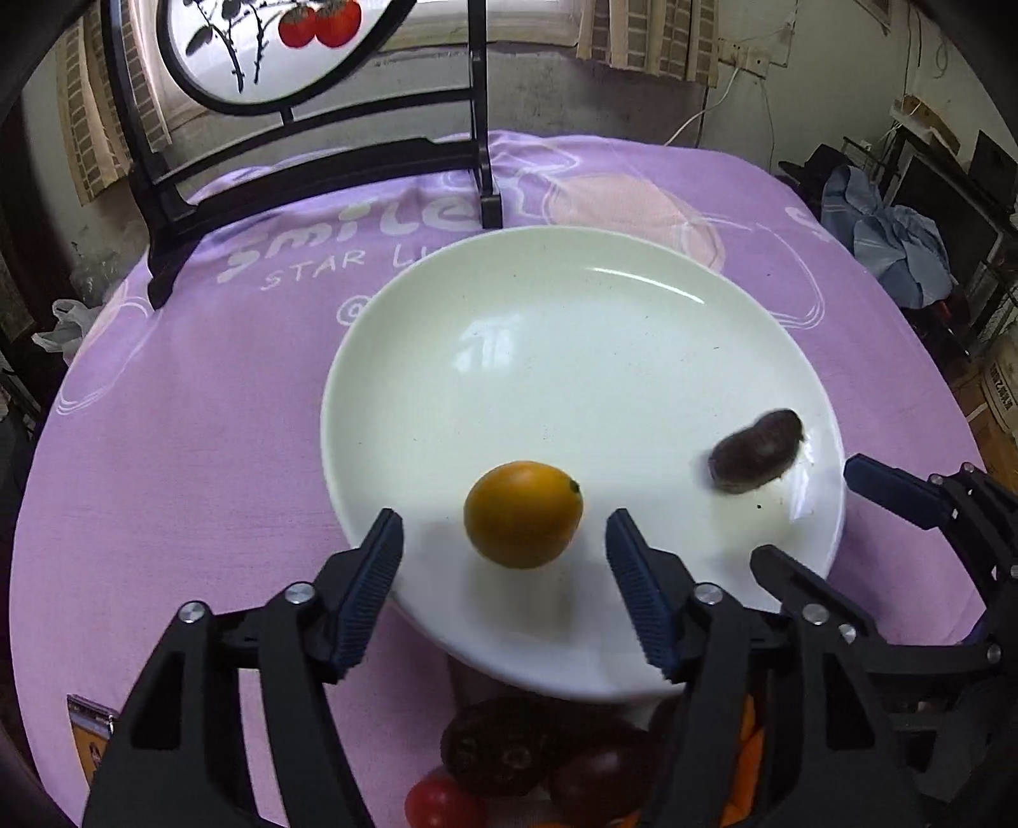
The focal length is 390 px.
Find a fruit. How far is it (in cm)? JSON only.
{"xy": [521, 513], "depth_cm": 11.7}
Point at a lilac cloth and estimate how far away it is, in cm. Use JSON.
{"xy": [175, 484], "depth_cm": 16.2}
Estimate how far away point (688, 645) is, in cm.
6.3
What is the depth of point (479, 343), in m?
0.206
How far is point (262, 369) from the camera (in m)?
0.205
